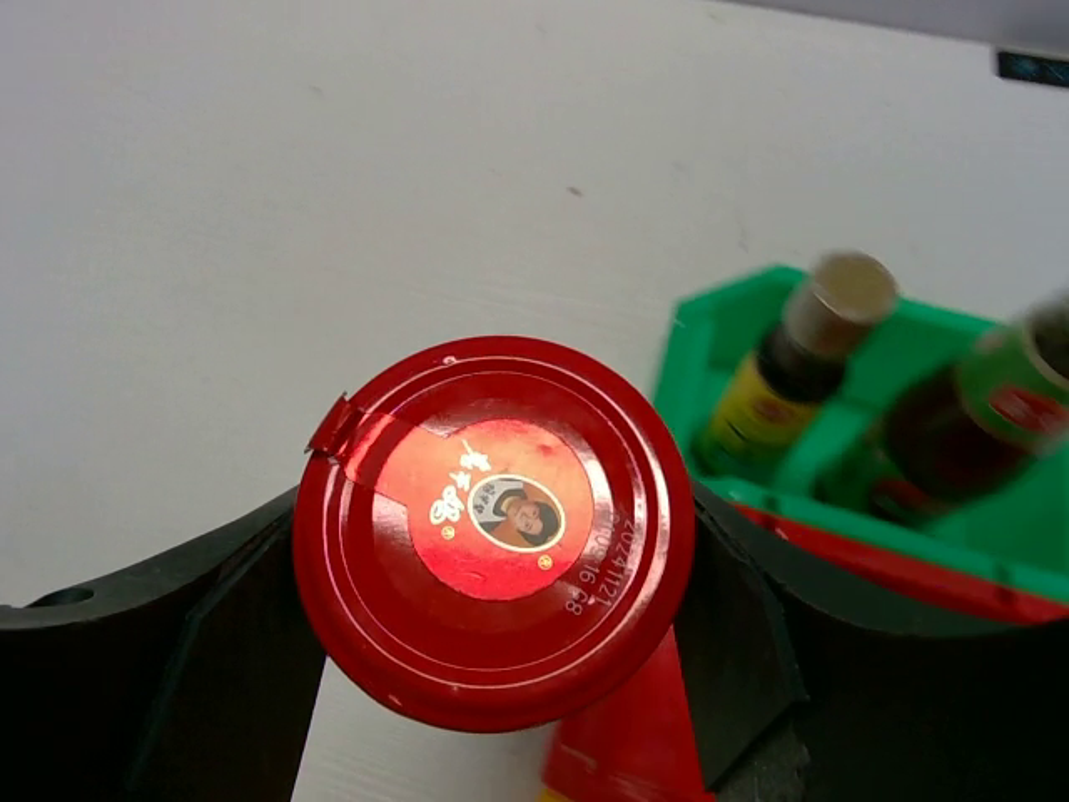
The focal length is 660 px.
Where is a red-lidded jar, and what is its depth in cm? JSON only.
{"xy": [495, 522], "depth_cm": 10.2}
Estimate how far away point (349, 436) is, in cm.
10.8
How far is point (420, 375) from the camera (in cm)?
11.3
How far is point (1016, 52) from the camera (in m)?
0.481
